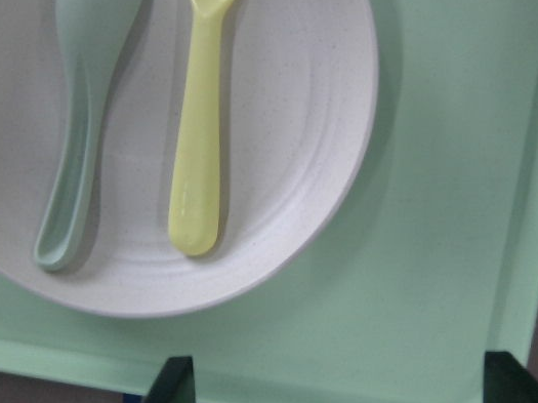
| L/R of the plate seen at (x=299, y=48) w.r.t. gripper | Left |
| vertical error from the gripper's centerline to the plate, wrist view | Up: 12 centimeters |
| axial distance tip to the plate | 6 centimeters |
